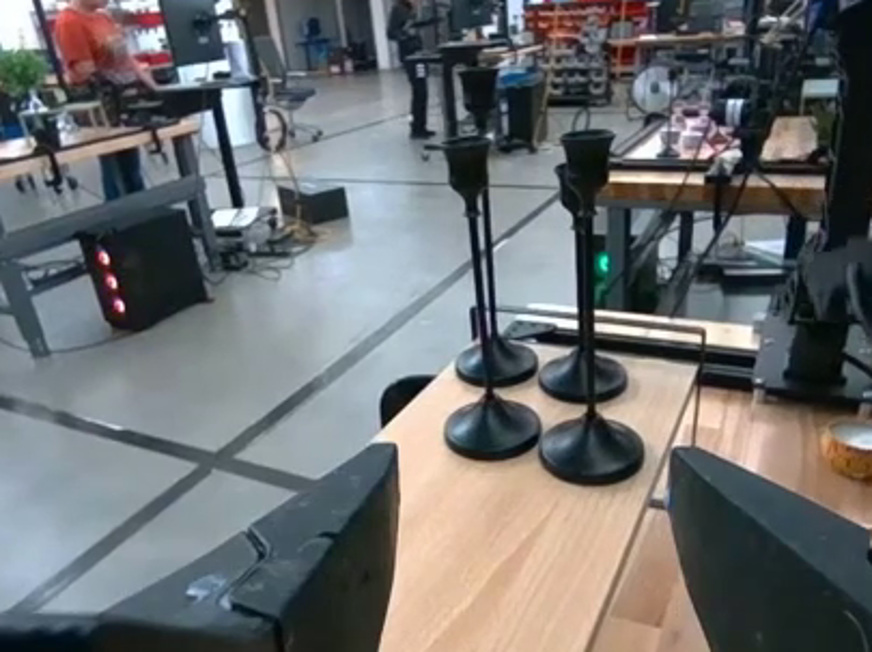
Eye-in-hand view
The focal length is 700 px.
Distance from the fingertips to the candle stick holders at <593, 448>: 13.8 inches.
